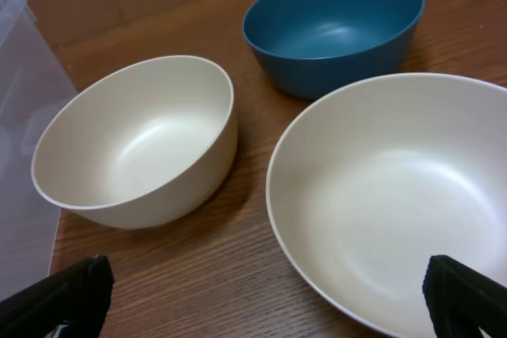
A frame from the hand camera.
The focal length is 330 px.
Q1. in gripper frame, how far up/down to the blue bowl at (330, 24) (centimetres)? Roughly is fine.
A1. up 5 cm

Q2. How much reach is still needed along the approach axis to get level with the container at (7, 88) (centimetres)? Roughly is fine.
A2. about 19 cm

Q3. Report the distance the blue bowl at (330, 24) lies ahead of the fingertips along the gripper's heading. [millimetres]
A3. about 340 mm

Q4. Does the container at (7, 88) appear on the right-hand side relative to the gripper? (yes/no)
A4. no

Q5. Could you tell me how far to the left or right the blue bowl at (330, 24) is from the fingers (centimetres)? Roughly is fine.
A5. right 8 cm

